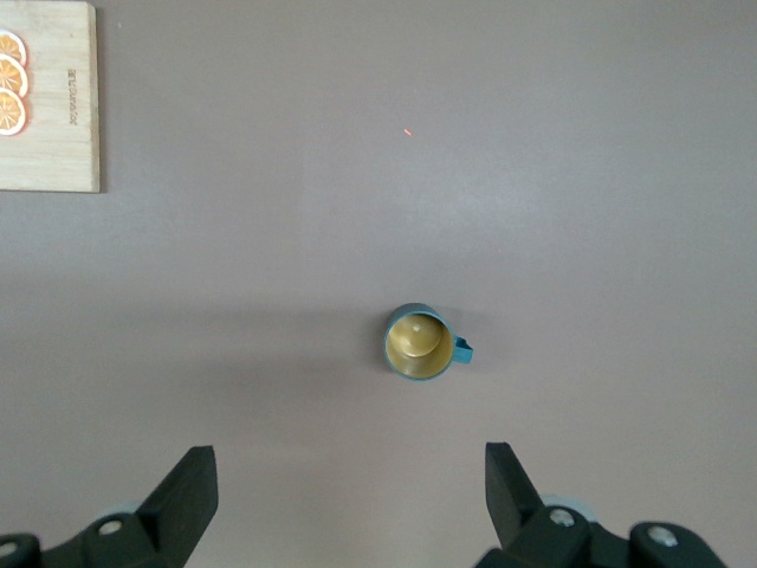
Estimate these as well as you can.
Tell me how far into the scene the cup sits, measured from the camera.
60.3 centimeters
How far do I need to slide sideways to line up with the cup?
right 6.8 centimeters
